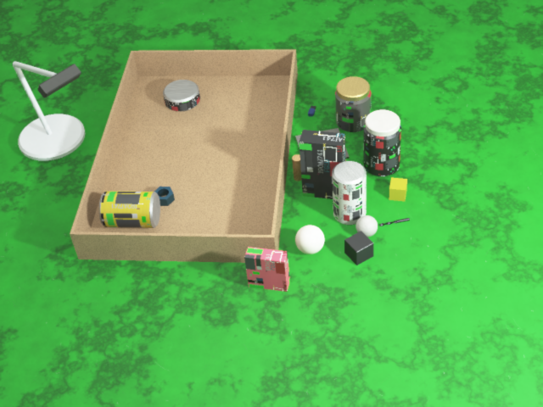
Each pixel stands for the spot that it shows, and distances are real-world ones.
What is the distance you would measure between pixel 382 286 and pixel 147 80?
851mm

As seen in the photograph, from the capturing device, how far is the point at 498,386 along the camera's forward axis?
149.8cm

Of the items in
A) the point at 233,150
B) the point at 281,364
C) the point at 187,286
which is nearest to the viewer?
the point at 281,364

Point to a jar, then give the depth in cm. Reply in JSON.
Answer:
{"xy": [352, 103], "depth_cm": 191.6}

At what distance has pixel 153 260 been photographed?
5.752 ft

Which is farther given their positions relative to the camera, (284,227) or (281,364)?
(284,227)

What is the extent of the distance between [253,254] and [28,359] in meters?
0.45

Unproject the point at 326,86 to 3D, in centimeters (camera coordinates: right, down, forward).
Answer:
(13.0, -27.7, 210.1)

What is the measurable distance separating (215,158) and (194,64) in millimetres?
313

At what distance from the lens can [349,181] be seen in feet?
5.57

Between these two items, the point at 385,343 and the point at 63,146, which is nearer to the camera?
the point at 385,343

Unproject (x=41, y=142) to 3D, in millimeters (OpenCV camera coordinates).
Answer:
(-521, -138, 2005)

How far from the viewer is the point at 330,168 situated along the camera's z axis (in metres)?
1.77

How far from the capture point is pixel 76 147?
2000 millimetres

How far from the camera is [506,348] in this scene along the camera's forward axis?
60.98 inches

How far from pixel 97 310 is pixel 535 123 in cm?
103.0

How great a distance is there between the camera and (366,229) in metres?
1.73

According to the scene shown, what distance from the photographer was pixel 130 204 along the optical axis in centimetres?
176.6
